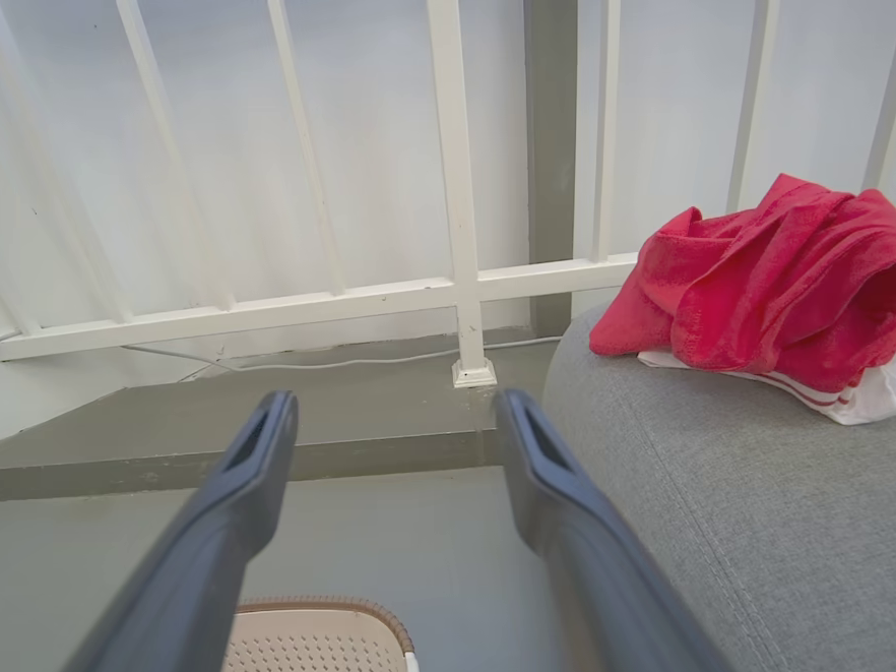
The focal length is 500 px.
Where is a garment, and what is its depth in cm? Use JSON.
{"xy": [773, 279], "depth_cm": 26.7}
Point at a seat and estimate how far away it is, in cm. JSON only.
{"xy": [825, 540], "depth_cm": 22.9}
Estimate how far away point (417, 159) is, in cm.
93.1
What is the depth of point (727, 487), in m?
0.275
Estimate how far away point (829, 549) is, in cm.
22.6
